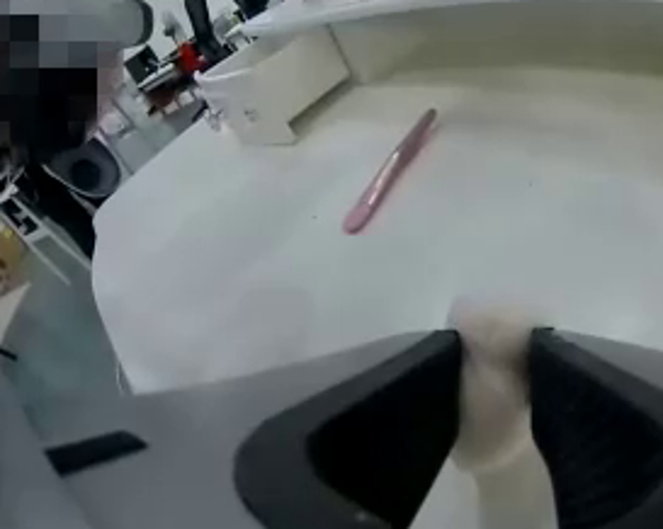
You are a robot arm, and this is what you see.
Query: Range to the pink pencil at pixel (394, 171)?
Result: ~9.1 inches
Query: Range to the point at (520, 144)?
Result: ~7.6 inches
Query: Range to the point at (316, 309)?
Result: ~8.0 inches
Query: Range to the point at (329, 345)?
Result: ~7.3 inches
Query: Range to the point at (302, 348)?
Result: ~7.6 inches
